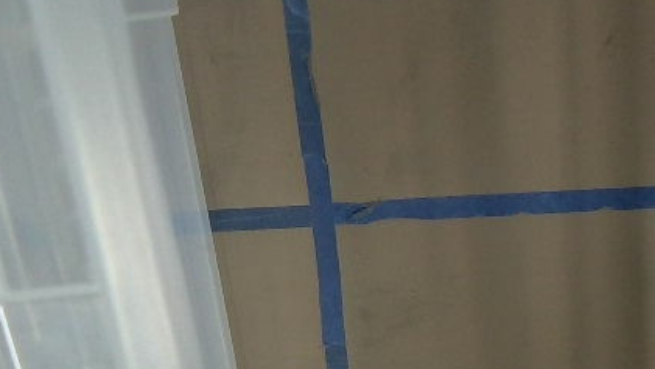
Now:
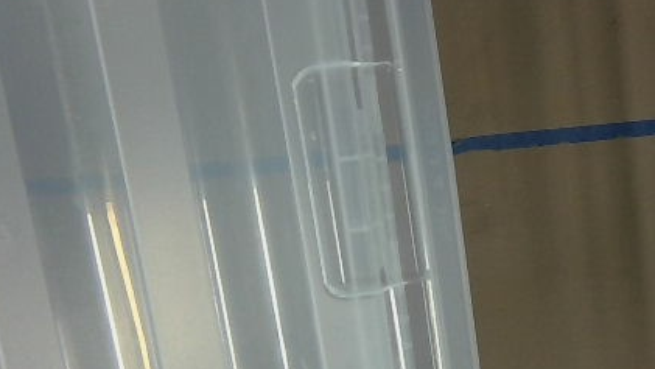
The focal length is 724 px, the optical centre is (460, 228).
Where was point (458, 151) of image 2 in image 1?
[365, 220]
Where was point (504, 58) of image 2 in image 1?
[443, 89]
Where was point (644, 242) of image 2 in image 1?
[632, 350]
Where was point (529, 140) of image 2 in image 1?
[476, 208]
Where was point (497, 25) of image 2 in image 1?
[432, 40]
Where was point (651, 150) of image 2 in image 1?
[651, 228]
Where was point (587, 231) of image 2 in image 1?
[552, 332]
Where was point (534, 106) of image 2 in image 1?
[484, 160]
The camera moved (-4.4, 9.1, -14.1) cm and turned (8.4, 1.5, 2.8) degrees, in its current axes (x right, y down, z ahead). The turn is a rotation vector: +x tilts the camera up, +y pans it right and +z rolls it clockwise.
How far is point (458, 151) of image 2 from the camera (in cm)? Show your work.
Same point in image 1: (365, 220)
Lens distortion: small
With the camera's turn undone = (365, 220) rotated by (-8.4, -1.5, -2.8) degrees = (347, 332)
Shift in y = 332 − 151 = 181 px
Pixels from centre = 332 − 228 = 104 px
Depth = (focal length × move down − pixels from centre × move ahead) ÷ shift = (724 × 9.1 − 104 × (-14.1)) ÷ 181 = (6588.4 − (-1466.4)) ÷ 181 = 8054.8 ÷ 181 = 44.5 cm
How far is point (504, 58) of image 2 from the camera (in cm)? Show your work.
Same point in image 1: (443, 89)
Lens distortion: small
With the camera's turn undone = (443, 89) rotated by (-8.4, -1.5, -2.8) degrees = (420, 198)
Shift in y = 198 − 58 = 140 px
Pixels from centre = 198 − 228 = -30 px
Depth = (focal length × move down − pixels from centre × move ahead) ÷ shift = (724 × 9.1 − (-30) × (-14.1)) ÷ 140 = (6588.4 − 423) ÷ 140 = 6165.4 ÷ 140 = 44.0 cm
